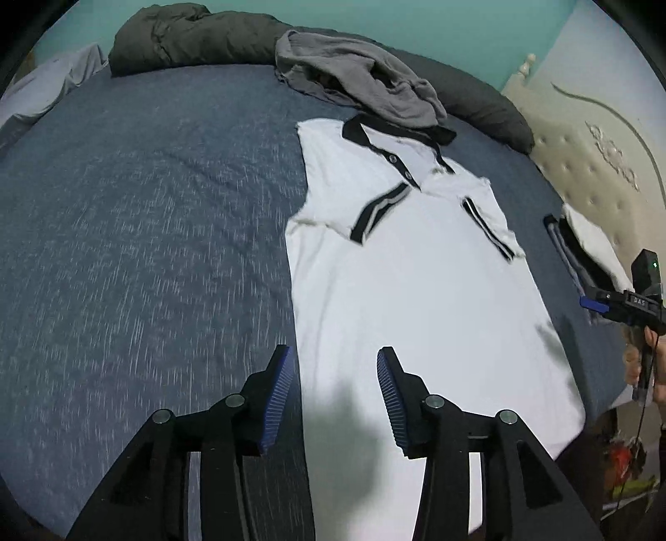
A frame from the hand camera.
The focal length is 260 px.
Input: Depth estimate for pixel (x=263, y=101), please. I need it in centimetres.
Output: About 42.7cm.
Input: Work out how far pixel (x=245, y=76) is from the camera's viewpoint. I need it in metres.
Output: I'd estimate 0.479m.
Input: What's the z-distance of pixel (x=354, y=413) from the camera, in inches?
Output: Approximately 8.2in.
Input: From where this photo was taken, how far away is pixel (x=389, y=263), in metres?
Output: That's 0.304m.
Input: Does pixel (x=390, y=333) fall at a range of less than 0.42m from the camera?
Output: Yes
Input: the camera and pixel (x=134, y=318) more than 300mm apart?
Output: No
